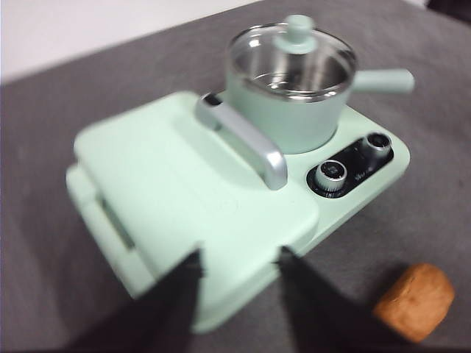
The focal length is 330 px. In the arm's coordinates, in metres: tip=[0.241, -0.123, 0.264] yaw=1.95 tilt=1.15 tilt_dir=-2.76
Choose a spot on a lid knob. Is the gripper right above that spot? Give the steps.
Lid knob: at (296, 40)
Going straight down, the gripper lands: below the picture
Error right in the picture ≈ 0.061 m
Error up in the picture ≈ 0.307 m
Picture right, in the arm's axes = (cos(yaw), sin(yaw)) = (cos(1.95), sin(1.95)) = (-0.370, 0.929)
Picture up, in the arm's axes = (-sin(yaw), cos(yaw)) = (-0.929, -0.370)
Move = error right · picture right + error up · picture up = 0.061 · (-0.370, 0.929) + 0.307 · (-0.929, -0.370) = (-0.308, -0.057) m
Goal = tip + move = (0.241, -0.123) + (-0.308, -0.057) = (-0.067, -0.180) m
Distance to move = √((-0.308)² + (-0.057)²) = 0.313 m
Lined up (within 0.02 m)? 0.313 ≥ 0.02, so no
